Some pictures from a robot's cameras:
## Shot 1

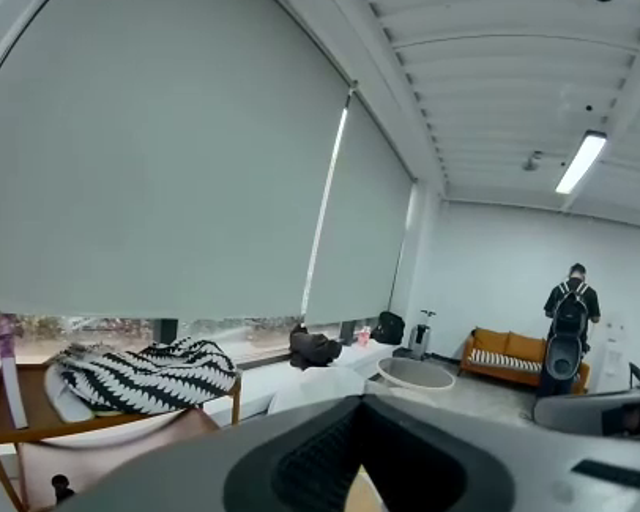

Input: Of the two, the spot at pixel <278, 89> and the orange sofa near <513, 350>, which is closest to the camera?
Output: The spot at pixel <278, 89>.
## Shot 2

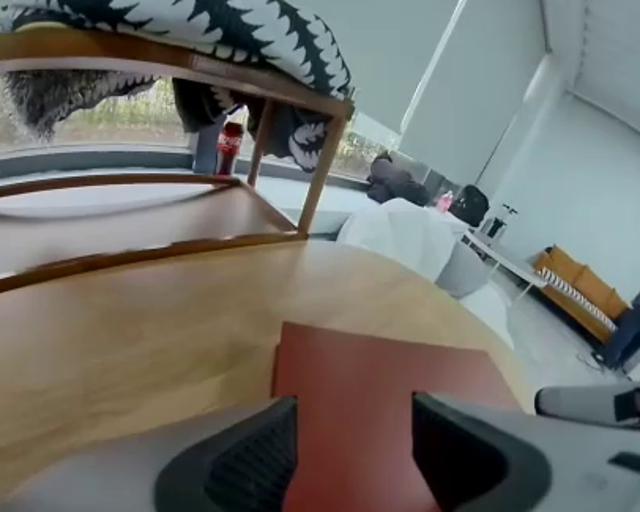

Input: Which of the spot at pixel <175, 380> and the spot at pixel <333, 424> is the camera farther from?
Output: The spot at pixel <175, 380>.
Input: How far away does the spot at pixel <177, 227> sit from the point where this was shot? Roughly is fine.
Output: 0.4 metres.
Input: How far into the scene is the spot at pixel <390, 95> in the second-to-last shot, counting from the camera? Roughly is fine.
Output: 1.9 metres.
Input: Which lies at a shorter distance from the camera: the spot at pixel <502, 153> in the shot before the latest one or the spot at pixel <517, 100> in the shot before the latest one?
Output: The spot at pixel <517, 100> in the shot before the latest one.
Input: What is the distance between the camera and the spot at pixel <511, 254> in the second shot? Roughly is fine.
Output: 1.4 metres.
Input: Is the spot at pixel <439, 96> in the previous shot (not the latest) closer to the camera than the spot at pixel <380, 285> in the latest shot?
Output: No.
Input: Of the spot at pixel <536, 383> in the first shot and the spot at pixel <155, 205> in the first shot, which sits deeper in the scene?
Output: The spot at pixel <536, 383> in the first shot.
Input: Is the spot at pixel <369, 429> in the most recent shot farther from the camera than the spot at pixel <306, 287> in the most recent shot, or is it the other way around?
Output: The spot at pixel <306, 287> in the most recent shot.
